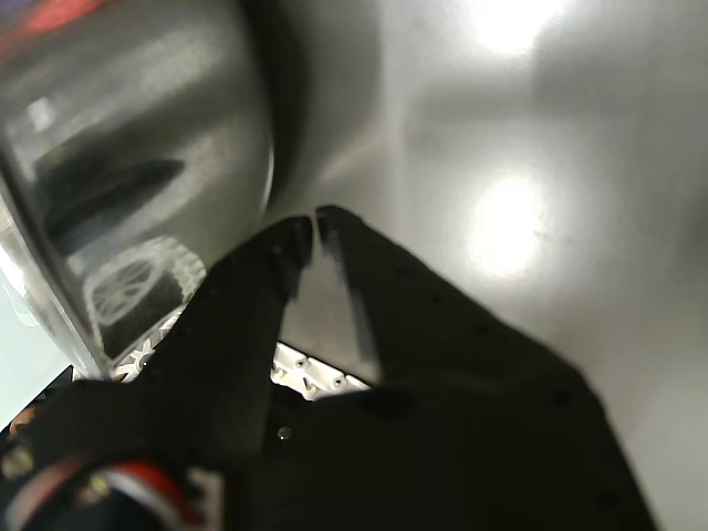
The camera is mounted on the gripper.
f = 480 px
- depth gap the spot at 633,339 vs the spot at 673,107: 0.047 metres
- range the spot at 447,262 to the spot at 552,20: 0.092 metres
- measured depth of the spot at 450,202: 0.145 metres
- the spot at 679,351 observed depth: 0.118 metres
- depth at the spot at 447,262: 0.161 metres
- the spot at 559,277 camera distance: 0.135 metres
